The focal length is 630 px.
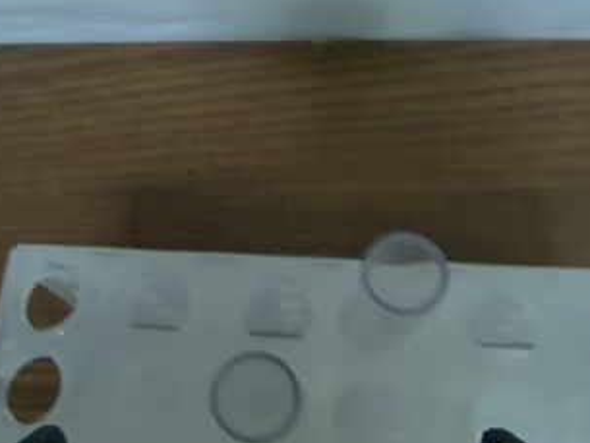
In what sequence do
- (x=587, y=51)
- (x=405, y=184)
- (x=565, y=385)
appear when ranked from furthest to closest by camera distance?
(x=587, y=51) → (x=405, y=184) → (x=565, y=385)

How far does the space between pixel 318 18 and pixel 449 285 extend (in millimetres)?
177

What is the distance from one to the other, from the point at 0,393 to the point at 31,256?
3.8 centimetres

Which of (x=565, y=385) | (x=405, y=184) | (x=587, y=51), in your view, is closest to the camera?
(x=565, y=385)

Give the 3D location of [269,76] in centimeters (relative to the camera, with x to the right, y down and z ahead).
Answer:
(-1.2, -6.9, 30.0)

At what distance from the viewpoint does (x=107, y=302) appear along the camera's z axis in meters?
0.163

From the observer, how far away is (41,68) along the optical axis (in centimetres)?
31.1

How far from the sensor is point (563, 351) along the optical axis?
0.154 meters

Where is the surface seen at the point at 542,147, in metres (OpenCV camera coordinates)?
(0.108, -0.032, 0.278)

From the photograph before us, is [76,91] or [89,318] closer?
[89,318]

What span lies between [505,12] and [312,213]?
0.127 metres

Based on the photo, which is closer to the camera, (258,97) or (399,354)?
(399,354)

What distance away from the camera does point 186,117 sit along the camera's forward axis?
0.295 meters

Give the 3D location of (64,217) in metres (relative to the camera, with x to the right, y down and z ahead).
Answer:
(-0.104, -0.002, 0.278)

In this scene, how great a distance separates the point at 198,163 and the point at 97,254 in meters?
0.122

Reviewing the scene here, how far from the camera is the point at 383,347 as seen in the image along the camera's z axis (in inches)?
6.22

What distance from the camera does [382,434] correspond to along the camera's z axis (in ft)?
0.496

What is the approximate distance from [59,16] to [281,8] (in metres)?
0.111

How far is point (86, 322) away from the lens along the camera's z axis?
16.2cm

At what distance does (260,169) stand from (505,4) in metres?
0.131

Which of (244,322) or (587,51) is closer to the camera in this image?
(244,322)

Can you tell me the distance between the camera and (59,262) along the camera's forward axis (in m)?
0.170

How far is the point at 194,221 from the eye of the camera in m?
0.274
